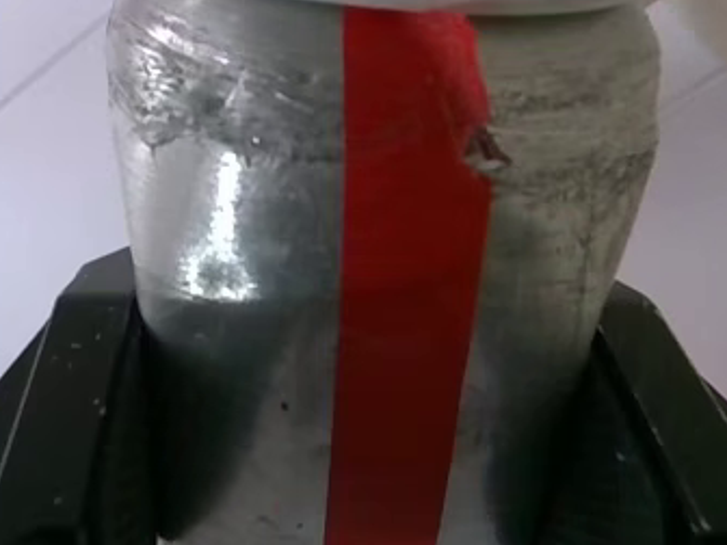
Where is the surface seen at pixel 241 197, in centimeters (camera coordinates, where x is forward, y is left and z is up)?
(6.2, 0.9, 0.6)

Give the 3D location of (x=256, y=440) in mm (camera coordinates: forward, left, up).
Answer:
(71, 9, -14)

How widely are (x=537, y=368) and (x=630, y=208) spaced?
15mm

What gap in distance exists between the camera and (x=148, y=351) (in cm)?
7.5

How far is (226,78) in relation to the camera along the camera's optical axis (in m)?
0.060

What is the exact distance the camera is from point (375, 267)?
0.063 meters

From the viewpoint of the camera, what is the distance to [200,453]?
7.5 centimetres

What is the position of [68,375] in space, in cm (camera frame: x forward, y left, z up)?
(6.8, 2.4, -0.8)

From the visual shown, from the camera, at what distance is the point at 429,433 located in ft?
0.233

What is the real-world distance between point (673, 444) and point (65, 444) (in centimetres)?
4.6

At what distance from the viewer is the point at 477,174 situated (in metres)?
0.061

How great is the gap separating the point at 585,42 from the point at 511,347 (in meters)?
0.024

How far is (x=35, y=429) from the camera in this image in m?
0.064

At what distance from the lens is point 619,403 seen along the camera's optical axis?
73 mm

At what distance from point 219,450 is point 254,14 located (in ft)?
0.122

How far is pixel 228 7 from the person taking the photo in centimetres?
6.0

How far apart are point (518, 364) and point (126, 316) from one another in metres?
0.034
